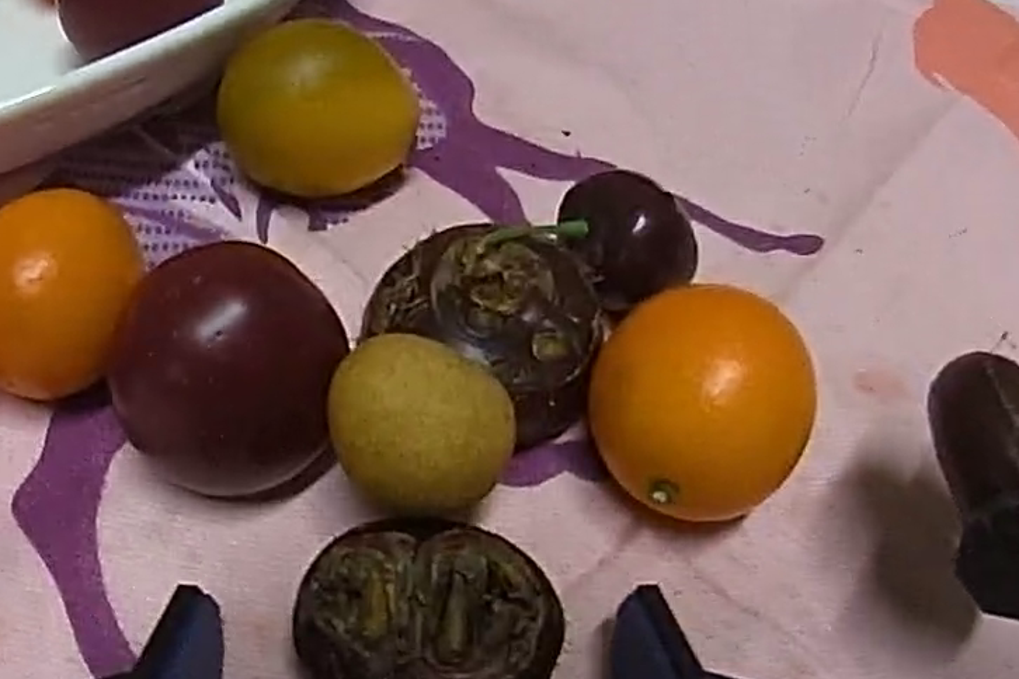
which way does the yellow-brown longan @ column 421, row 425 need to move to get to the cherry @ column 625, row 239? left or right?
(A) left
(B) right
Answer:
(B) right
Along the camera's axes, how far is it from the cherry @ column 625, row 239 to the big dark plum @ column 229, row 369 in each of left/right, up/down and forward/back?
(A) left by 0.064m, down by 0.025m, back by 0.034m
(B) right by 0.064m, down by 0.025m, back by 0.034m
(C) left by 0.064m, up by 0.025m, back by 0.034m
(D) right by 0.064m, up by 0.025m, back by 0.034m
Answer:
(A) left by 0.064m, down by 0.025m, back by 0.034m
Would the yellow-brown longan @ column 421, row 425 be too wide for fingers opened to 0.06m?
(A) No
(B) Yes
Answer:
(A) No
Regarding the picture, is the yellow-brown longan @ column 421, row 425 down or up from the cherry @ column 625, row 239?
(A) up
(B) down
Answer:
(B) down
